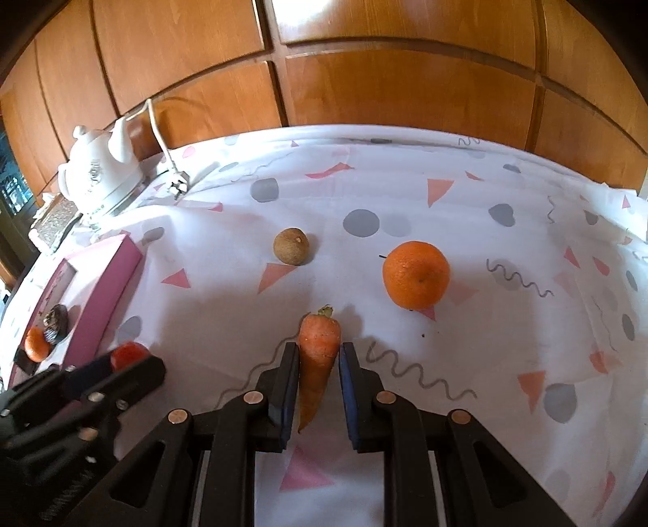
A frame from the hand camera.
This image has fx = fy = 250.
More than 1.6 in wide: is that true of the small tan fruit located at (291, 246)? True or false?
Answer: False
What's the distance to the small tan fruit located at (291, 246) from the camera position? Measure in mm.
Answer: Looks like 170 mm.
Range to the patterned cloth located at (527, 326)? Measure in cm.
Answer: It's about 12.3 cm away.
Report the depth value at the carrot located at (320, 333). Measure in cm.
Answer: Estimated at 11.6 cm.
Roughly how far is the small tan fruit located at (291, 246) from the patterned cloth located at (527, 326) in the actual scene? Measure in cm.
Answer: ~17.7 cm
